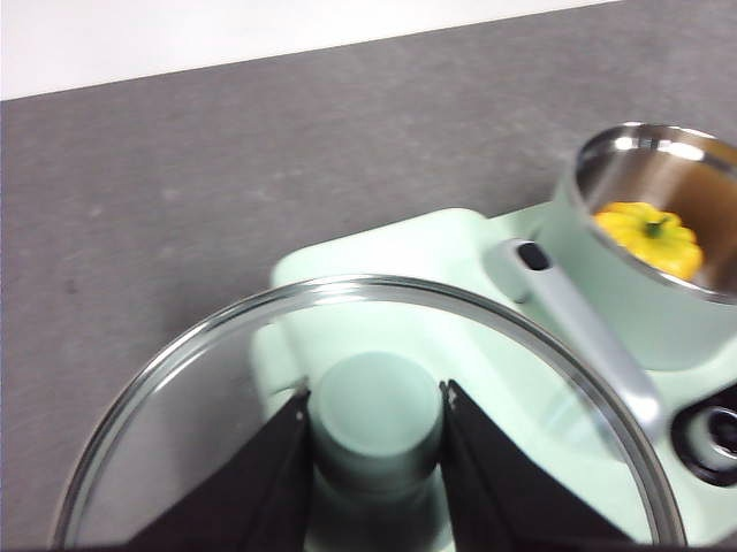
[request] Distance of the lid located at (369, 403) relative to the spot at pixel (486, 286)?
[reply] 247 millimeters
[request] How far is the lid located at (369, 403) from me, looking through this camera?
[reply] 107 millimeters
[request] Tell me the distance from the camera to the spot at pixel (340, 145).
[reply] 553 millimeters
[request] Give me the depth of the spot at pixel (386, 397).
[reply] 108 millimeters
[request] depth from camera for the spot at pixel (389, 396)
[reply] 109 millimeters
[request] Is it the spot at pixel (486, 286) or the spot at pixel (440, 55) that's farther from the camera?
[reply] the spot at pixel (440, 55)
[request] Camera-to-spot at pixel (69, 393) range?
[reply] 362 millimeters
